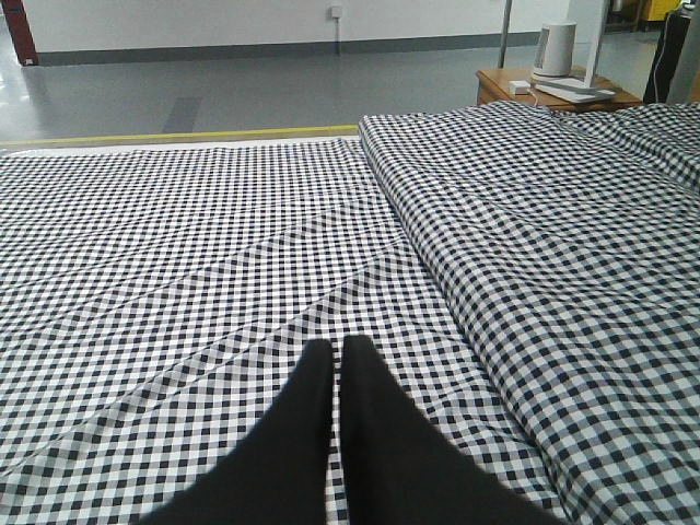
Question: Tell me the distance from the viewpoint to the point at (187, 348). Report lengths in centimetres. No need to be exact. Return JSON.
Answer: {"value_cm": 76}

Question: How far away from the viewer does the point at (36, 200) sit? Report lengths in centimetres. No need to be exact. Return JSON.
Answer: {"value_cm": 119}

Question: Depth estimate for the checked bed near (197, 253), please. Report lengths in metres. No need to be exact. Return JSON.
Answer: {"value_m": 0.98}

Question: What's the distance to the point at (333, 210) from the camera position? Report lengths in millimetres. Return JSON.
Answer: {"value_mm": 1102}

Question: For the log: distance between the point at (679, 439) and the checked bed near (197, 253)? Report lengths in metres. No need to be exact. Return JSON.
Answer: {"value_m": 0.76}

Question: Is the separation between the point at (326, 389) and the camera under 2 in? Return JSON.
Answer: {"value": false}

